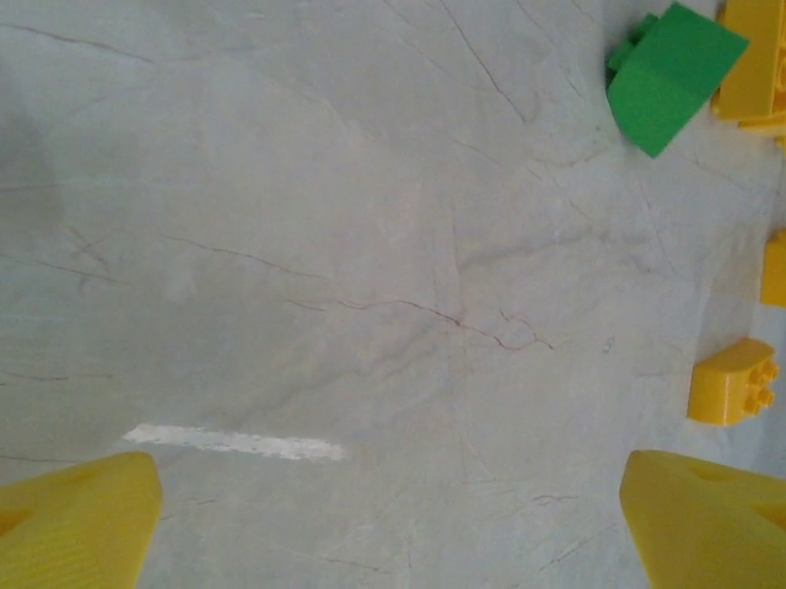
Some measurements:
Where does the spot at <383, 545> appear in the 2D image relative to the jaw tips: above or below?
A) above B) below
B)
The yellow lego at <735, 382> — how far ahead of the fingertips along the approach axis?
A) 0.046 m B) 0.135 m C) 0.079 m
B)
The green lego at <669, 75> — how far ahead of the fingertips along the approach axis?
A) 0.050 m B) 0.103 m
B)
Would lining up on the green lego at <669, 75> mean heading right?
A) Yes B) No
A)
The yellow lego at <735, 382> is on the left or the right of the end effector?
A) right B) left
A)
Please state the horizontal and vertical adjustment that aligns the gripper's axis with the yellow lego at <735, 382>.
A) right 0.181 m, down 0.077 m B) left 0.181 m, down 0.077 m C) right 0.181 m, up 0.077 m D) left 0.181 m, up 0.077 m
A)
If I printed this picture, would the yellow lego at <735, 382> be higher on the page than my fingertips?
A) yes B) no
A)
